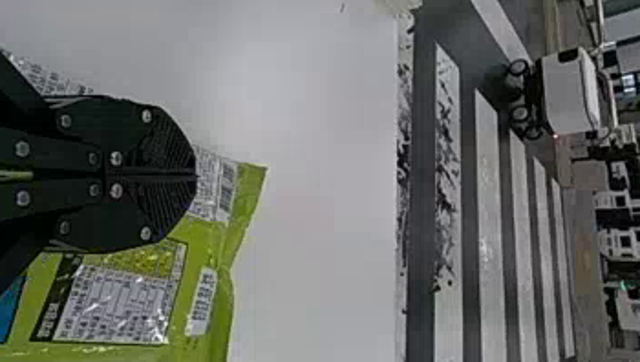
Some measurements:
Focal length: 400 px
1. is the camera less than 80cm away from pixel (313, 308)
Yep
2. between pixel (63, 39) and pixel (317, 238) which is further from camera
pixel (317, 238)
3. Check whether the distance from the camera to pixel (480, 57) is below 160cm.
Nope
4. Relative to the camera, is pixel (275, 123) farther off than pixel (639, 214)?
Nope
